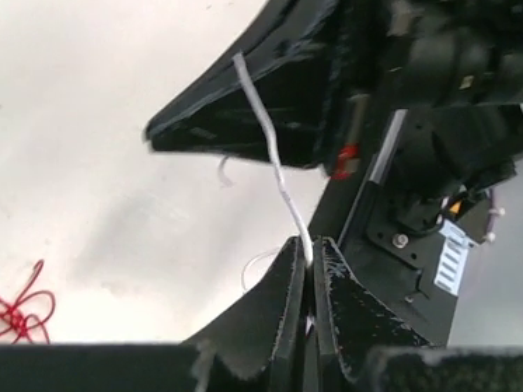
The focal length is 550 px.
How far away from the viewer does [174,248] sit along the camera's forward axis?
1.458 ft

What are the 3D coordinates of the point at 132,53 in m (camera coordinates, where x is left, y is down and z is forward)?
(0.111, -0.124, 0.489)

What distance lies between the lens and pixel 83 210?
428 millimetres

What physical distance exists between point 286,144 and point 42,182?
23.6 centimetres

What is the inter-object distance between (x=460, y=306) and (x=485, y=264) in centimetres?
6.1

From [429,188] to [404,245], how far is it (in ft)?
0.196

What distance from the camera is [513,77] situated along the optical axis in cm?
25.2

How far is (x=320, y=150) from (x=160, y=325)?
0.221 m

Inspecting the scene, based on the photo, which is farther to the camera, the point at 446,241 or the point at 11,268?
the point at 446,241

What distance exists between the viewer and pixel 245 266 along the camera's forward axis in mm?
461

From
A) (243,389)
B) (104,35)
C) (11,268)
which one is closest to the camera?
(243,389)

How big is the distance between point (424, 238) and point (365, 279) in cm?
8.2

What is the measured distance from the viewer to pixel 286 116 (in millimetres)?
254

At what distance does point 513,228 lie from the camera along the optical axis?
0.588 meters

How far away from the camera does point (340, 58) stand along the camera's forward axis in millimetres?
225

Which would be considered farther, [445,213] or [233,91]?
[445,213]

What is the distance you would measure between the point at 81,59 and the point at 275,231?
0.217m

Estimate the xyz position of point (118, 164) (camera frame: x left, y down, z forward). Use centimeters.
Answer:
(11.3, -2.5, 45.0)

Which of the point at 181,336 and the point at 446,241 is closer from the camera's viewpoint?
the point at 181,336

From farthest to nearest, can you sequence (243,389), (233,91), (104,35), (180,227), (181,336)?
(104,35)
(180,227)
(181,336)
(233,91)
(243,389)

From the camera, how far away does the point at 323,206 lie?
0.511 metres

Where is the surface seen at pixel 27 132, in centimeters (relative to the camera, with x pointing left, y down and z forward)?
(17.6, -4.8, 43.2)

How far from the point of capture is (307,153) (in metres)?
0.268
